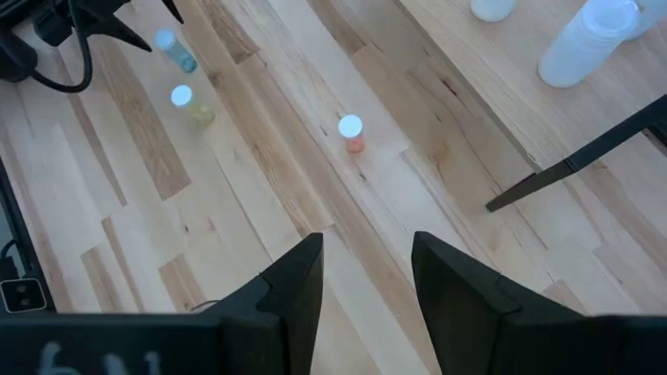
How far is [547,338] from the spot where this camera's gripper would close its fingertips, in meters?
0.065

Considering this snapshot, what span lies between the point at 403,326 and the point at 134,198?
0.379 meters

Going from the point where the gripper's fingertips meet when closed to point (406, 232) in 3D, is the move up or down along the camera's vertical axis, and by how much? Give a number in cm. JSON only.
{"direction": "down", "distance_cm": 3.2}

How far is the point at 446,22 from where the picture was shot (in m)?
0.281

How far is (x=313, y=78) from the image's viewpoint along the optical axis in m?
0.452

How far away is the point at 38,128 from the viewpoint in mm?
497

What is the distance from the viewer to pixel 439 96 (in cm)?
42.3

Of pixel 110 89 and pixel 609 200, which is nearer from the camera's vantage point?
pixel 609 200

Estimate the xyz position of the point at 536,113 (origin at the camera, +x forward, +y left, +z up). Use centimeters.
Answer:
(25.5, -15.1, 5.8)

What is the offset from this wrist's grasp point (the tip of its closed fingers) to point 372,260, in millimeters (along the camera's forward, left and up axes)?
(284, -31, -64)

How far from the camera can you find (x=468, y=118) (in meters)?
0.413

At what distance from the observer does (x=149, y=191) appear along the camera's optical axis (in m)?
0.450

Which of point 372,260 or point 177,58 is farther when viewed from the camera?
point 177,58

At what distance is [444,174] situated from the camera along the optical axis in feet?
1.321

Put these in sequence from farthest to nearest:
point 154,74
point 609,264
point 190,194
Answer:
point 154,74
point 190,194
point 609,264

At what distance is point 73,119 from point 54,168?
76 millimetres

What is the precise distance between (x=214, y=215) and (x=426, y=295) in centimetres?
38.3

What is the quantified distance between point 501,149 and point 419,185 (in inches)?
4.17

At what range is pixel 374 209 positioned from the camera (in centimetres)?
40.5

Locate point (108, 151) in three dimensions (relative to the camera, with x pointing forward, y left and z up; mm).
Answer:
(472, 320, 53)

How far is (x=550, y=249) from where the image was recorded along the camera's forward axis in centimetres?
37.0

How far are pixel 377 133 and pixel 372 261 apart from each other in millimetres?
157

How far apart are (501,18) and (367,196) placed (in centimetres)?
22.3

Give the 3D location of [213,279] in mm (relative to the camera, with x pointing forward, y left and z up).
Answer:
(413, 151, -111)

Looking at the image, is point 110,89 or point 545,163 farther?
point 110,89

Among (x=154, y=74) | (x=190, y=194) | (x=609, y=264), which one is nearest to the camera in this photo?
(x=609, y=264)

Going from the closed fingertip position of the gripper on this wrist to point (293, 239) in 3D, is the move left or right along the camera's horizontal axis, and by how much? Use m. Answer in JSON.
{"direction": "left", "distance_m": 0.063}
